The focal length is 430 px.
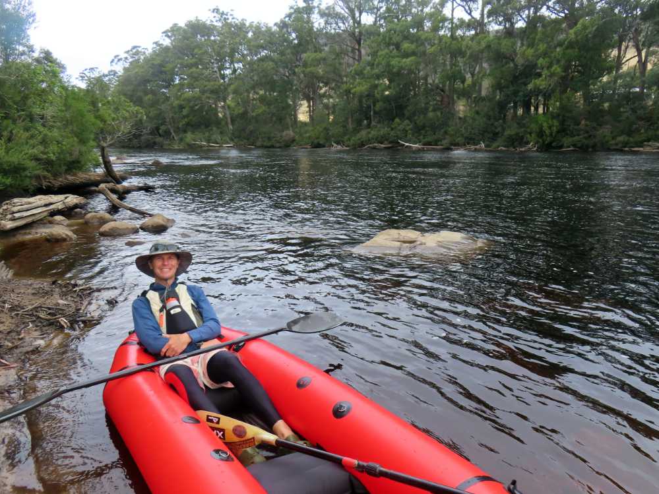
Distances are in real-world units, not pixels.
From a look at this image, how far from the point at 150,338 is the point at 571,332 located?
4147 millimetres

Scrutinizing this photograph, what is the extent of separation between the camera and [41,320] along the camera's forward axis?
16.4ft

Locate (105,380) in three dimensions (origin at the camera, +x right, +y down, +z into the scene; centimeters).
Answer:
(-154, 92, 298)

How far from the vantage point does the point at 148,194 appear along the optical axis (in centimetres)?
1565

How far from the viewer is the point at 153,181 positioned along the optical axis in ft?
63.0

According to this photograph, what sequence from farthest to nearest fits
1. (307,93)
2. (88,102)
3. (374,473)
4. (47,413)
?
(307,93)
(88,102)
(47,413)
(374,473)

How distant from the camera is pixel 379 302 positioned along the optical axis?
5575 mm

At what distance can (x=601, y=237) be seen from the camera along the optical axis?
823 centimetres

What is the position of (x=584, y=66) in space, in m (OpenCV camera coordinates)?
(16.03, -11.31, 27.29)

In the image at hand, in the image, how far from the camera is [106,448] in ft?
10.2

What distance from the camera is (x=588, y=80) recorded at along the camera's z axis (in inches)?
1081

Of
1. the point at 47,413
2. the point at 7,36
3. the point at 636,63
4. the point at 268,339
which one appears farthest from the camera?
the point at 636,63

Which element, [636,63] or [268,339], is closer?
[268,339]

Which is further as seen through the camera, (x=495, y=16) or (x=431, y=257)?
(x=495, y=16)

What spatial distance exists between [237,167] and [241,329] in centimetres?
2013

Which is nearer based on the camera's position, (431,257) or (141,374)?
(141,374)

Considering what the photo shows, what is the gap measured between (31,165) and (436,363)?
1168 cm

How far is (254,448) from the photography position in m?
2.85

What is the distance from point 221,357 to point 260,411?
1.64 feet

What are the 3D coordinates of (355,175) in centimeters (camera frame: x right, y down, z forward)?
(117, -319, 1930)

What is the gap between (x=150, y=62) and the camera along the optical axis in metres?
51.1

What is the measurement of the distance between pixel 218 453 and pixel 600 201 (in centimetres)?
1240

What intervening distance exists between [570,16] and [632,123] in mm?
7878
